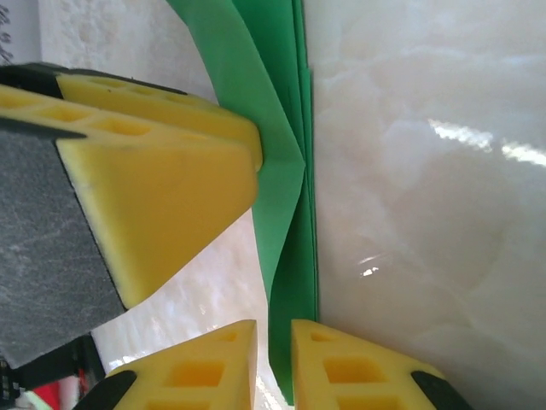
(1) tell me up or down in the wrist image to point at the paper at x=249, y=40
[A] down [B] up
Solution: B
(2) How far past the fingertips, in the pointing direction, is the paper at x=249, y=40? A rough figure will do.
Solution: 0.04m
